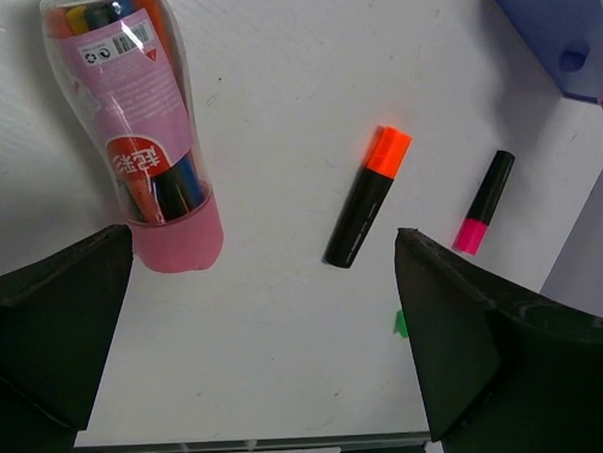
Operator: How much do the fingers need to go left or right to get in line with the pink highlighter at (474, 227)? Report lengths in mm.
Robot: 194mm to the right
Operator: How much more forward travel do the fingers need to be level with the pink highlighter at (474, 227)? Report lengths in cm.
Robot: 17.5cm
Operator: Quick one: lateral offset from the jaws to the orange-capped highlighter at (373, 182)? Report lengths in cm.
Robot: 7.1cm to the right
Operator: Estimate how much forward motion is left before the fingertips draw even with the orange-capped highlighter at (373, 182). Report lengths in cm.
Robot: 12.6cm
